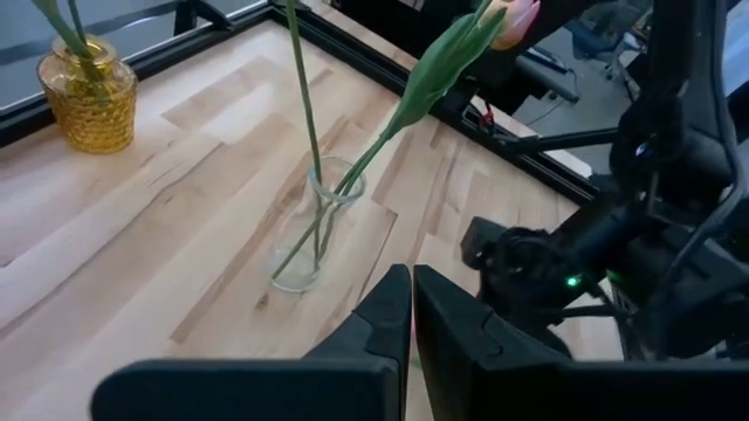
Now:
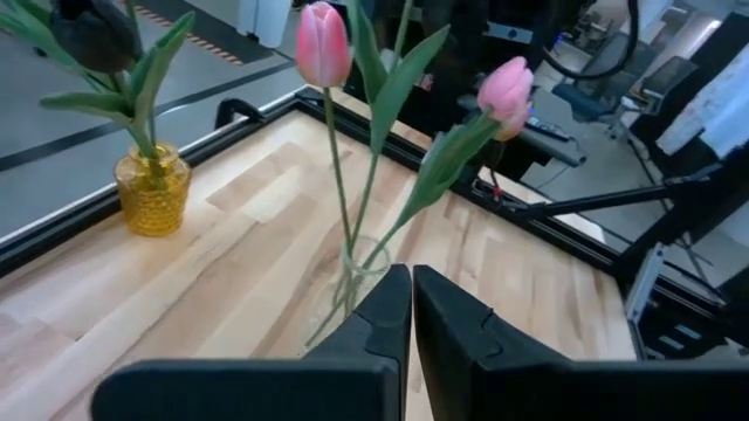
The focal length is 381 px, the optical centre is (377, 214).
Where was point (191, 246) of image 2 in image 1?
[144, 166]
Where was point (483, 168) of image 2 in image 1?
[476, 97]
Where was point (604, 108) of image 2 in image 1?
[604, 44]
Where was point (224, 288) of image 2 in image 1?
[182, 213]
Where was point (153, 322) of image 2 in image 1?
[99, 248]
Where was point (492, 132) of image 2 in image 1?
[492, 33]
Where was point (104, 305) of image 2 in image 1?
[39, 228]
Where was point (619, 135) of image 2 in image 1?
[615, 75]
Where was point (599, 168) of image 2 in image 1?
[591, 109]
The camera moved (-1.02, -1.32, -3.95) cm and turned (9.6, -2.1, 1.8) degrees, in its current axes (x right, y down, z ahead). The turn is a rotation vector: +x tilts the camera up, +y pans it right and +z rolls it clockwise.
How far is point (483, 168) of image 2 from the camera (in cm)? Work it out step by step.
Same point in image 1: (476, 97)
Lens distortion: small
Corrected for the turn = (476, 97) rotated by (-9.6, 2.1, -1.8) degrees = (484, 160)
Parallax in y = 160 - 168 = -8 px, too small to triangulate
Depth ~ 85.1 cm
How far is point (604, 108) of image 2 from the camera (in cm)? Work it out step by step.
Same point in image 1: (604, 44)
Lens distortion: small
Corrected for the turn = (604, 44) rotated by (-9.6, 2.1, -1.8) degrees = (605, 106)
Parallax in y = 106 - 108 = -2 px, too small to triangulate
Depth ~ 348.5 cm
